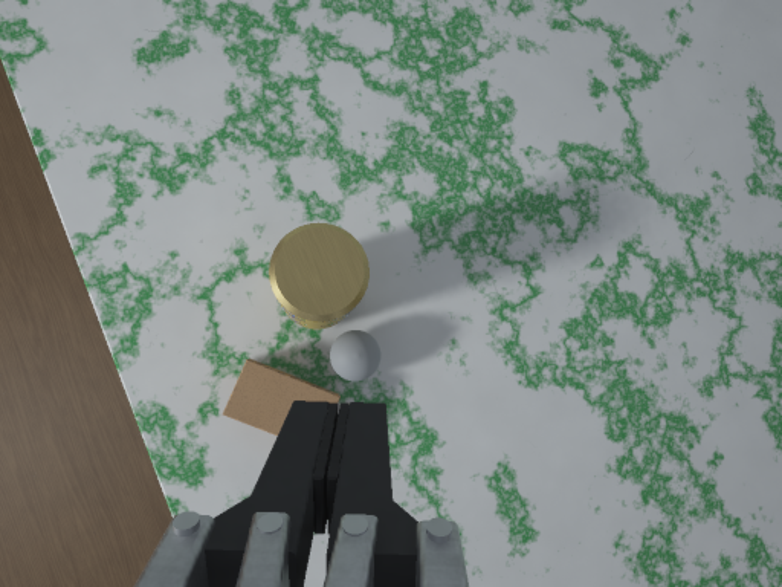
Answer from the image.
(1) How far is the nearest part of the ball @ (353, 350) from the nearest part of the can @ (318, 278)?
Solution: 1 centimeter
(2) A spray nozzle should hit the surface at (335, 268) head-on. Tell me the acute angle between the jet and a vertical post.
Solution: 0 degrees
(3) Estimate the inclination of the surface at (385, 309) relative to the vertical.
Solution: 90 degrees
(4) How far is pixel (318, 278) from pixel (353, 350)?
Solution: 10 centimeters
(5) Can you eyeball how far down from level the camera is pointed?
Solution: 79 degrees
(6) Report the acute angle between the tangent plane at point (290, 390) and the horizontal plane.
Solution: 0 degrees
